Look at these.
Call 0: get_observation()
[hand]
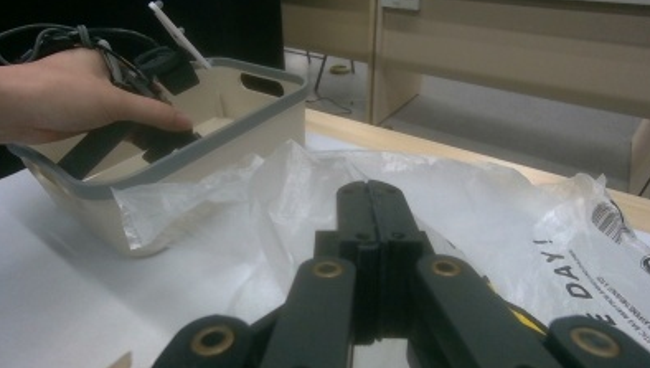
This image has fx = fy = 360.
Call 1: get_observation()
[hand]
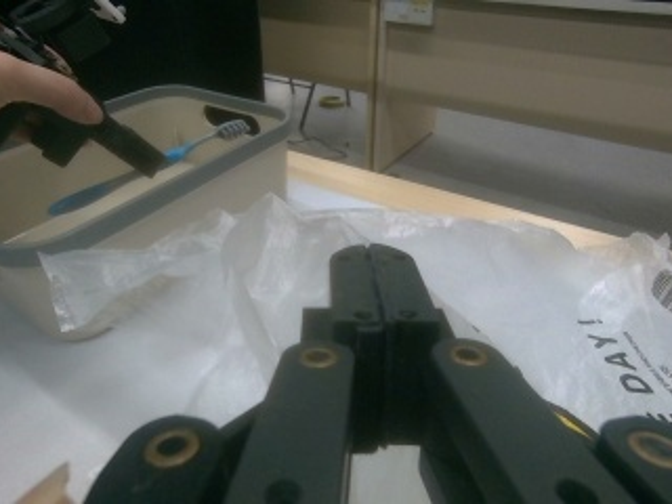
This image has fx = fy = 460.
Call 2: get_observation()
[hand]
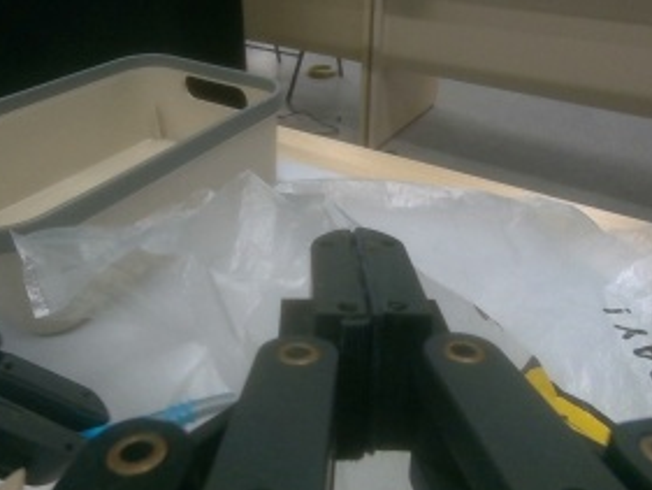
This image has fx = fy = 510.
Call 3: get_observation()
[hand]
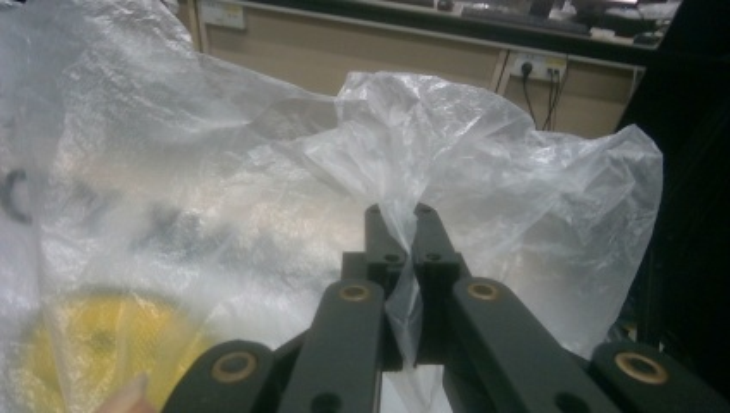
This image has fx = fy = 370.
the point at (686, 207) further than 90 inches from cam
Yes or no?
No
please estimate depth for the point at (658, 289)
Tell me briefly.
42.8 inches or so.
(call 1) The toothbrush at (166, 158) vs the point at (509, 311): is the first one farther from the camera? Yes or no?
Yes
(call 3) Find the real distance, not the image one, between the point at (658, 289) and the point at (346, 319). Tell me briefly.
53.4 inches or so.
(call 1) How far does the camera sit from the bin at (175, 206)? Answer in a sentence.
Its depth is about 12.8 inches.
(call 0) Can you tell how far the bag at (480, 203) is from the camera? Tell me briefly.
Approximately 13.0 inches.
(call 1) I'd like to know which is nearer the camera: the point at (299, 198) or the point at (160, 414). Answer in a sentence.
The nearer one is the point at (160, 414).
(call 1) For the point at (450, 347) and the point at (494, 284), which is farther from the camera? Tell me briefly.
The point at (494, 284), by depth.
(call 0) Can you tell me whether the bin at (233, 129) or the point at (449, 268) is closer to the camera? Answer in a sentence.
The point at (449, 268) is closest.
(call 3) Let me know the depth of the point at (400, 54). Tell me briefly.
56.0 inches, roughly.
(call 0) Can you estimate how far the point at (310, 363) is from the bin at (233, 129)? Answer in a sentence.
I get 12.2 inches.
